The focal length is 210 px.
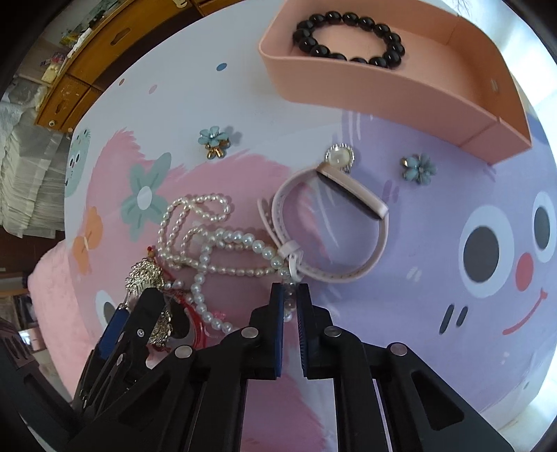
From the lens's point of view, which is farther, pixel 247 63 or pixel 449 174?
pixel 247 63

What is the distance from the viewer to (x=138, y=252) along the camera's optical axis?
0.525 feet

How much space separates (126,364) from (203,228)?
0.104 meters

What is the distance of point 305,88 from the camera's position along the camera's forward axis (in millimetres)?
111

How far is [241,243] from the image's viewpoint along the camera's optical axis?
5.43 inches

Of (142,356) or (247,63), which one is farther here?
(247,63)

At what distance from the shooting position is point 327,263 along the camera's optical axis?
0.422ft

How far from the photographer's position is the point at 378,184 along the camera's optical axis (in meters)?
0.122

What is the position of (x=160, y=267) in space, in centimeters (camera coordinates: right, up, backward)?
(-10.2, -2.4, -15.0)

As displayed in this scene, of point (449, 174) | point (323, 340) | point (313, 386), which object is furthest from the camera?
point (313, 386)

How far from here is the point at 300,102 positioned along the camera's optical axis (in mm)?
129

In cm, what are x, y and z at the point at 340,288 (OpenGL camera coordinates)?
(3.3, -3.1, -12.7)

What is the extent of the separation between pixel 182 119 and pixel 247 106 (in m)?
0.062

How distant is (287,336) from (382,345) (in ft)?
0.216

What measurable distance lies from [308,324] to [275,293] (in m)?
0.031

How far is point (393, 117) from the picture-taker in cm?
11.3

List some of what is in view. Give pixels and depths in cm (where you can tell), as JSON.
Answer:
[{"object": "white pearl necklace", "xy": [208, 239]}, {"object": "blue flower clip", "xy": [214, 140], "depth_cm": 12.9}, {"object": "black bead bracelet", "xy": [348, 38]}, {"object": "pink tray", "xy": [383, 90], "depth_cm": 9.1}, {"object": "pink smartwatch", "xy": [331, 226], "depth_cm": 12.8}, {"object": "pearl brooch", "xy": [339, 156], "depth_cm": 12.5}]

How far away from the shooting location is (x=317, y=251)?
13.0cm
